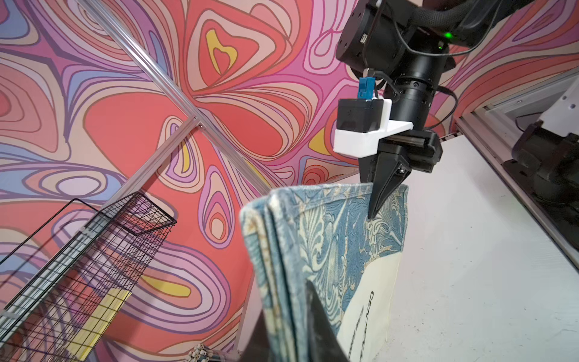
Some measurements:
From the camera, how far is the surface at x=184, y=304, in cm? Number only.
53.0
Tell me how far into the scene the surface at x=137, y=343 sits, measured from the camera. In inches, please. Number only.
17.0
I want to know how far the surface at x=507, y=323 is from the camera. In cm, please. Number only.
31.8
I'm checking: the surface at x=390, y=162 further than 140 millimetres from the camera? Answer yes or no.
Yes
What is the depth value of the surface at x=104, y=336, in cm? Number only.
39.9
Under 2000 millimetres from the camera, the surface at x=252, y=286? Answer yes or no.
Yes
